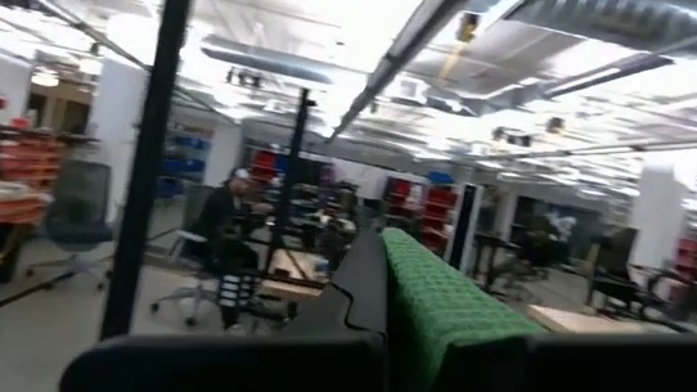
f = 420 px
Input: What's the depth to the point at x=197, y=148? [meters]
Output: 4.86 m
Input: Calculate the distance from the point at x=199, y=130 to the point at x=212, y=153. [meters]
Output: 0.31 m
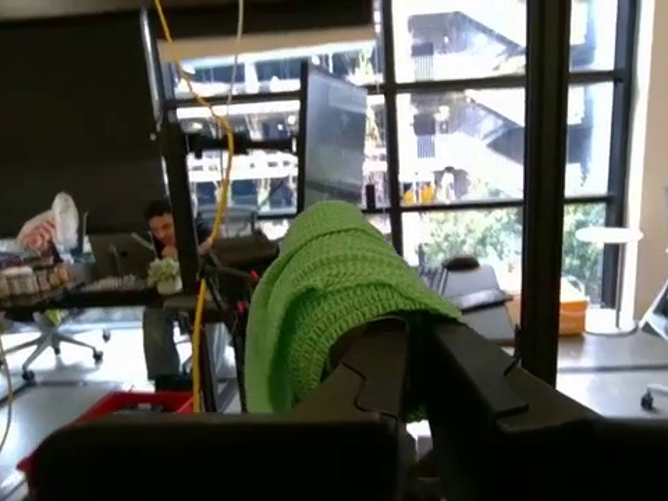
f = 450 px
Input: What's the depth to the point at x=95, y=259? [meters]
Output: 2.21 m
Input: Calculate the distance from the point at x=480, y=298 to the point at x=632, y=166. [meters]
Output: 2.52 m
